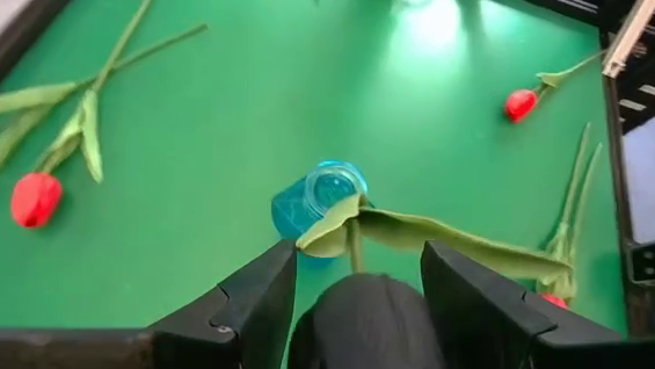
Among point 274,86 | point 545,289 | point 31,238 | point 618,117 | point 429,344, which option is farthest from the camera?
point 618,117

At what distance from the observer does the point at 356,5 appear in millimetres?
534

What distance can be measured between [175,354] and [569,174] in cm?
54.7

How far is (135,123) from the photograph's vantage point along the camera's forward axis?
395mm

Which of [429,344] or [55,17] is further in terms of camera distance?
[55,17]

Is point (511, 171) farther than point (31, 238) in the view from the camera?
Yes

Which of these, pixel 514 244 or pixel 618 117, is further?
pixel 618 117

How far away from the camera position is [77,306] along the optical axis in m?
0.315

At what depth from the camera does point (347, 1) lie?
534 millimetres

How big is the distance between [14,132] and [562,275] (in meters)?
0.567

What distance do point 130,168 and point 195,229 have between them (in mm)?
92

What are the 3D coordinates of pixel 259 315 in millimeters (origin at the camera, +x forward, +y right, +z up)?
(67, -12, -24)

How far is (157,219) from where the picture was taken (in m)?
0.358

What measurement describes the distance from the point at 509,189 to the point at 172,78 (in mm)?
416

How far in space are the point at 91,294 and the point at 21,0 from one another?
363mm

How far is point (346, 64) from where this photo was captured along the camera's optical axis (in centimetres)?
48.5

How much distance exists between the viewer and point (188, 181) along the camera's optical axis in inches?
14.96

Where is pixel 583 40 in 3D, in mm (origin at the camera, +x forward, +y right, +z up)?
(599, 410, 231)

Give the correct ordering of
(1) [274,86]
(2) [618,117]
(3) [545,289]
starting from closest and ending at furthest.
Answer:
(3) [545,289] < (1) [274,86] < (2) [618,117]

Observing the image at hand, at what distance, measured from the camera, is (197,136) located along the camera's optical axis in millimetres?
403

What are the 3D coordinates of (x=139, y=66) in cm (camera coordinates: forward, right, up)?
(42.5, -21.3, 13.3)

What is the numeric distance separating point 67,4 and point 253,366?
537mm

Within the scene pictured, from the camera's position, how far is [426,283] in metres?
0.101
